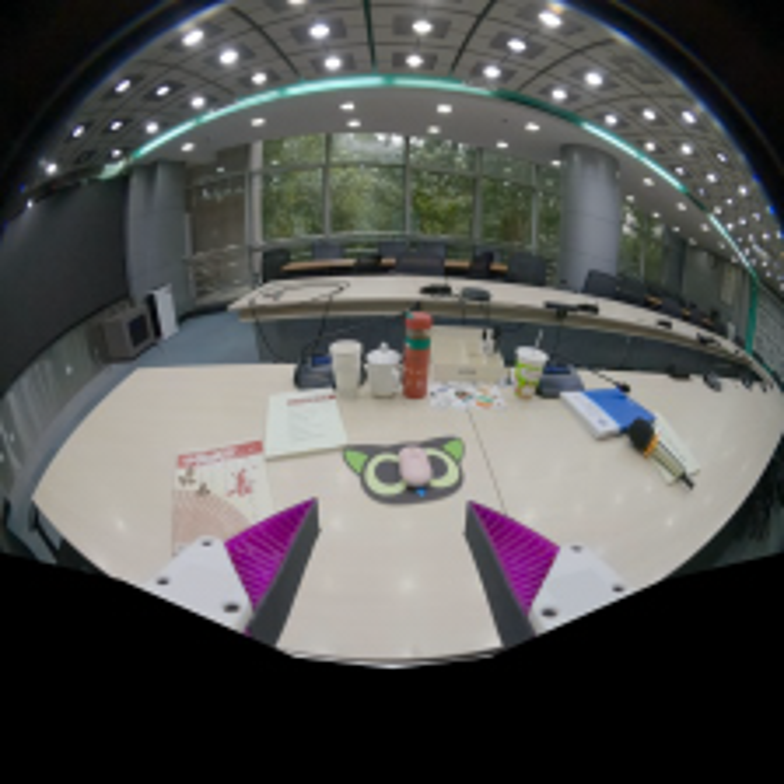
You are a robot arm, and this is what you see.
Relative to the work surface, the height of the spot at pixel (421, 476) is 24 millimeters.
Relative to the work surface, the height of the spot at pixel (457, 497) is 0 millimeters.
